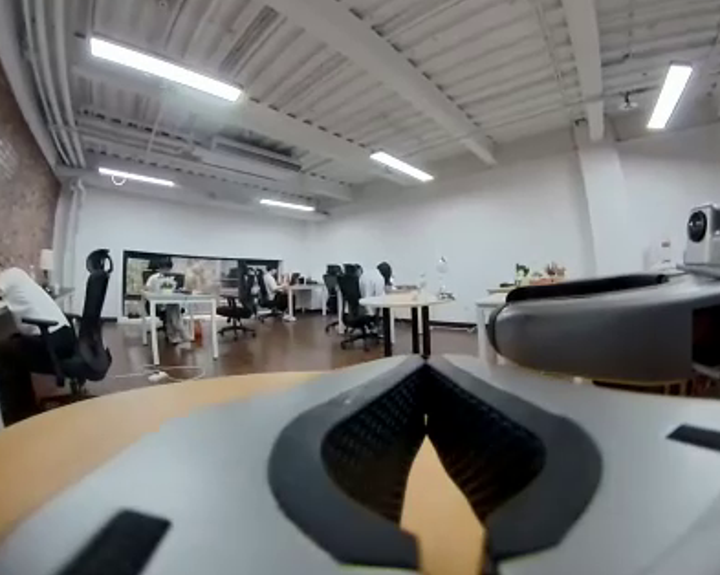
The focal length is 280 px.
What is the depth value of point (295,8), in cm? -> Point (295,8) sits about 113.1 centimeters away.
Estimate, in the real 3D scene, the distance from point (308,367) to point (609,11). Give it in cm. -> approx 417.5 centimeters
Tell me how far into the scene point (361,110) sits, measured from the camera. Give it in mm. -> Point (361,110) sits about 2680 millimeters away.
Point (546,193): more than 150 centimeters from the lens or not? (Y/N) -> Y
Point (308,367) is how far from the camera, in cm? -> It's roughly 292.3 centimeters from the lens.
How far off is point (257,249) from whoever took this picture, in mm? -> 5202 millimeters from the camera.
